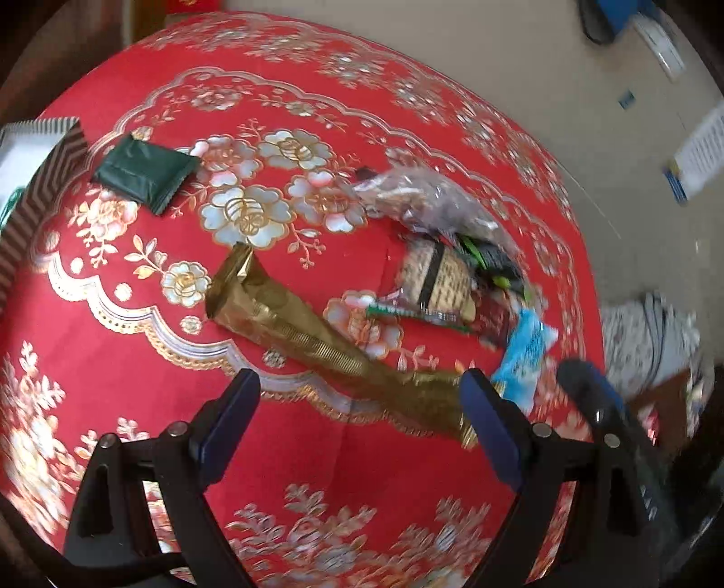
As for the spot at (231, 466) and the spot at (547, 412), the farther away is the spot at (547, 412).
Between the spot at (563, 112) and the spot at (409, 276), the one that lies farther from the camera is the spot at (563, 112).
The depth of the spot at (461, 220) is 175 millimeters.
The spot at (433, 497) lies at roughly 147 millimeters from the camera.
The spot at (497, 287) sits 216 millimeters from the camera.
